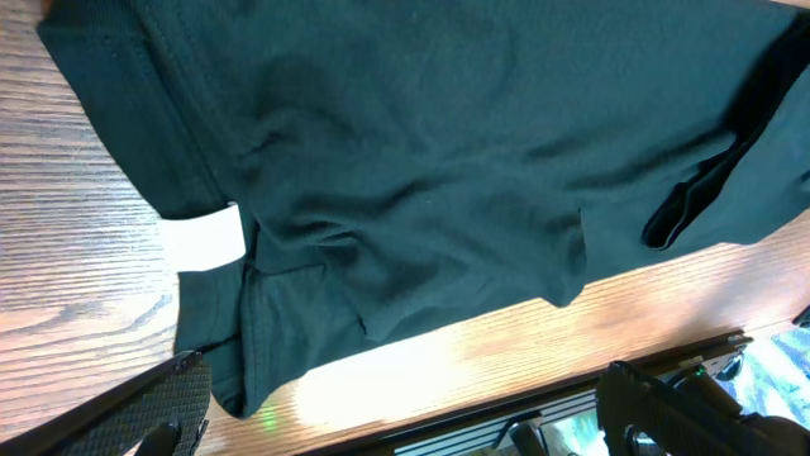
Q: Is the right half of the image free of the small white printed tag at (204, 240)? Answer in JSON.
A: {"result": "yes"}
Q: When the gripper slides sideways to push the small white printed tag at (204, 240), which side of the gripper leads, right or left, from the camera's view? Answer in JSON.
A: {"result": "left"}
